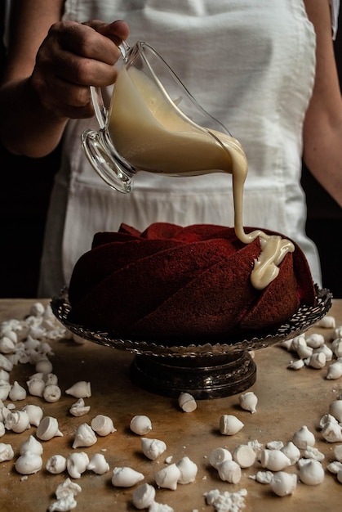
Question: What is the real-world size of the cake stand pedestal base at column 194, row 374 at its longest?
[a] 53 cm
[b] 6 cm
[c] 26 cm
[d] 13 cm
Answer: [d] 13 cm

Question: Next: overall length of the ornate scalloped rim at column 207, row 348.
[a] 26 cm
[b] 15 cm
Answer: [a] 26 cm

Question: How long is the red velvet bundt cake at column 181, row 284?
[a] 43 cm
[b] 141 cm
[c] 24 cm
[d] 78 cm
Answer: [c] 24 cm

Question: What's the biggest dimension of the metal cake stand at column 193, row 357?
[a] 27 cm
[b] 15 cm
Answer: [a] 27 cm

